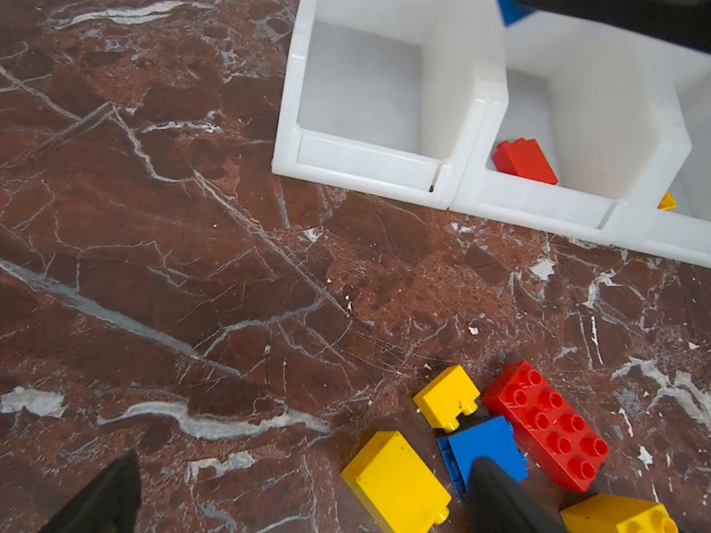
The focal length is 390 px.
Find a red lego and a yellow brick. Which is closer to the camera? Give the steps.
Red lego: at (565, 446), depth ≈ 22.4 cm
Yellow brick: at (406, 500), depth ≈ 19.1 cm
Depths: 19.1 < 22.4
Answer: yellow brick
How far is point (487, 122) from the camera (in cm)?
23.6
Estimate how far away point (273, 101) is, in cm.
30.7
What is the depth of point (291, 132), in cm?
24.0
